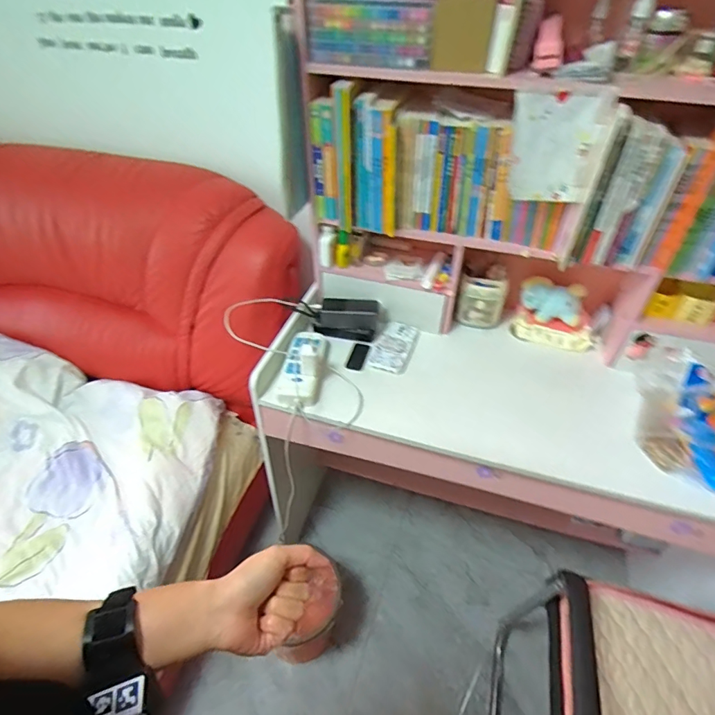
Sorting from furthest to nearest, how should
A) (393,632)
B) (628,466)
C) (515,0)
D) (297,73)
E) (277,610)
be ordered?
(393,632), (628,466), (297,73), (515,0), (277,610)

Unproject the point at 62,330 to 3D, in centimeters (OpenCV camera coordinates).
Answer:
(-84.4, -7.6, 130.5)

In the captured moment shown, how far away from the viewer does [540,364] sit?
102.8 centimetres

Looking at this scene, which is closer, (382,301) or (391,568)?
(382,301)

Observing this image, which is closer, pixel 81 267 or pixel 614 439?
pixel 614 439

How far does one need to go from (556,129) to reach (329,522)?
1.24m

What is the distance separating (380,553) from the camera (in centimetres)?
142.6

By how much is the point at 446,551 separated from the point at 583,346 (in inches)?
30.80

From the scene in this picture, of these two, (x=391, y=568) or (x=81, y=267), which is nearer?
(x=81, y=267)

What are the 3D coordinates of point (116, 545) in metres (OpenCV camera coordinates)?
(-0.500, 0.391, 0.950)

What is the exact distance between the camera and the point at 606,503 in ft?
2.69

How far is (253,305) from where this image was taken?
1.05m

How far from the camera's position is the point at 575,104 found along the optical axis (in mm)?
689

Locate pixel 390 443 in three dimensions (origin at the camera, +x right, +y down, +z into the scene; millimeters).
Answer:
(64, 167, 894)

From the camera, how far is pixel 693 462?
78.0 cm

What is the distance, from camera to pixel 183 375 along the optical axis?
1223 mm

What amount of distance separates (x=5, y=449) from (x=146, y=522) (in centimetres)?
46.8

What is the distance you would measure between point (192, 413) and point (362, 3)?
917mm

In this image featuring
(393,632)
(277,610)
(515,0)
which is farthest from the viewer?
(393,632)

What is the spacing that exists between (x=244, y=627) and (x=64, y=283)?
1.18 metres

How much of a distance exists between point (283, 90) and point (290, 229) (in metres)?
0.33

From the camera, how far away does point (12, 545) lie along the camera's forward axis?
0.95 metres

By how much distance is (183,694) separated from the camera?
110.6 cm
